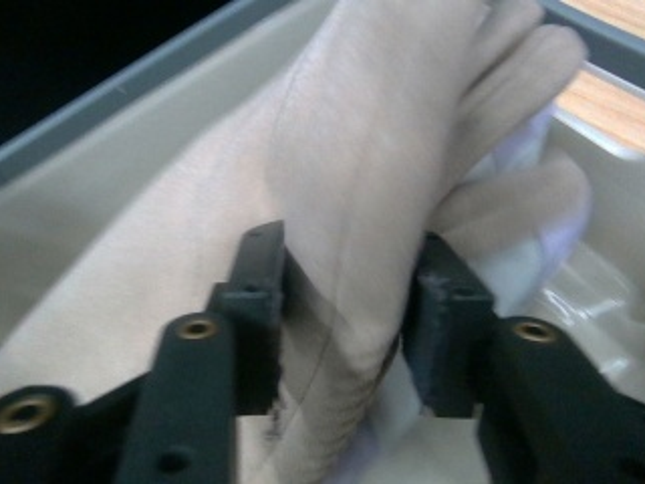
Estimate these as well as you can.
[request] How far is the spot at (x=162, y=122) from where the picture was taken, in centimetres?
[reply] 18.1cm.
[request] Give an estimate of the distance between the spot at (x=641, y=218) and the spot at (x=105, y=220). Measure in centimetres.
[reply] 21.3cm.
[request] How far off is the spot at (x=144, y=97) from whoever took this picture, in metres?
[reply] 0.173m.
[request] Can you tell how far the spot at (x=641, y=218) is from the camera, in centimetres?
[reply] 16.0cm.
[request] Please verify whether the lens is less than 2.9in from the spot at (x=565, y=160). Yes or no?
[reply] No.
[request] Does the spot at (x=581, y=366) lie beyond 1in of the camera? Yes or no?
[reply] Yes.
